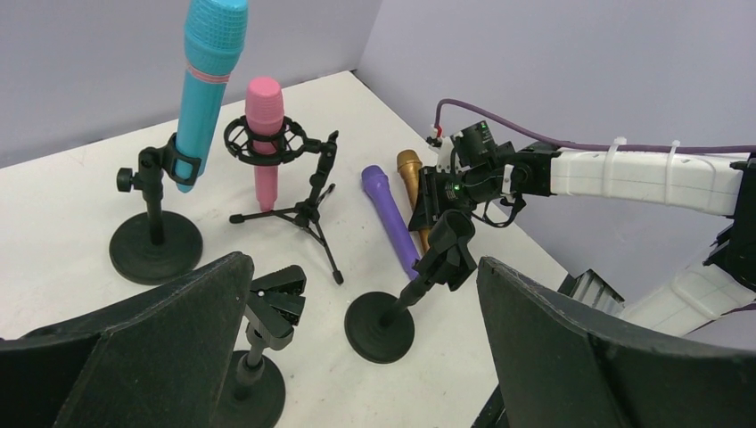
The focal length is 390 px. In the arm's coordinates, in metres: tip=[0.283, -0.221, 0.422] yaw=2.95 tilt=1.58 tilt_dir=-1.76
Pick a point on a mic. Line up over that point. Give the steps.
Mic: at (216, 17)
Where the gripper would land: below the picture
Offset right in the picture: about -0.107 m
Offset up in the picture: about 0.207 m
Picture right, in the arm's axes = (cos(yaw), sin(yaw)) = (cos(2.95), sin(2.95)) = (-0.982, 0.190)
Picture up, in the arm's axes = (-sin(yaw), cos(yaw)) = (-0.190, -0.982)
Move = offset right * picture right + offset up * picture up = -0.107 * (-0.982, 0.190) + 0.207 * (-0.190, -0.982) = (0.066, -0.224) m
New position = tip + move = (0.283, -0.221) + (0.066, -0.224) = (0.349, -0.445) m
Length of the move = sqrt(0.066^2 + (-0.224)^2) = 0.234 m
Lined up to begin with (within 0.02 m)? 0.234 >= 0.02, so no
